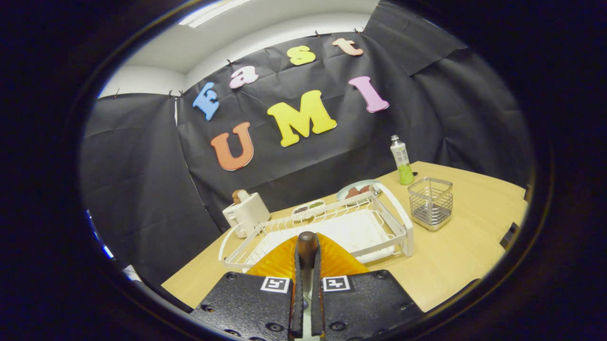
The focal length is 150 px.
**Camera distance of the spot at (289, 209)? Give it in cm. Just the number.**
78

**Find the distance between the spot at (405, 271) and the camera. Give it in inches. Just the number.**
7

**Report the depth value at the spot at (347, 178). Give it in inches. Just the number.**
35

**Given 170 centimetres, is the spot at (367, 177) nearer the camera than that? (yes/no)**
Yes.

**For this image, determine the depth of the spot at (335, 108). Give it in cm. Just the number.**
85

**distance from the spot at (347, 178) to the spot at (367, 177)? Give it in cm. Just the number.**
13

